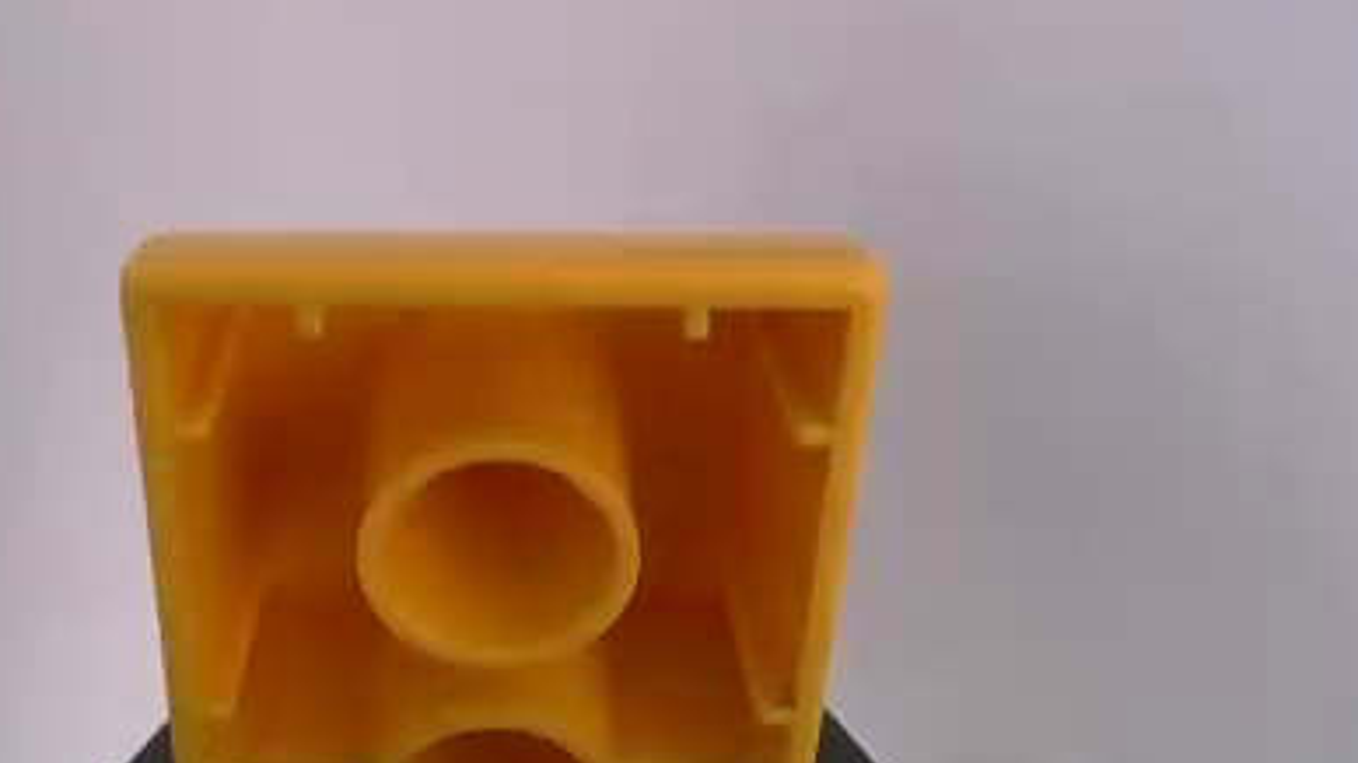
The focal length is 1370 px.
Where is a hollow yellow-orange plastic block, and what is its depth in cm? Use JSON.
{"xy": [498, 495], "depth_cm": 7.9}
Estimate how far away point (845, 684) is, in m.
0.327
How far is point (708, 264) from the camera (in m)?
0.064
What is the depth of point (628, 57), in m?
0.323
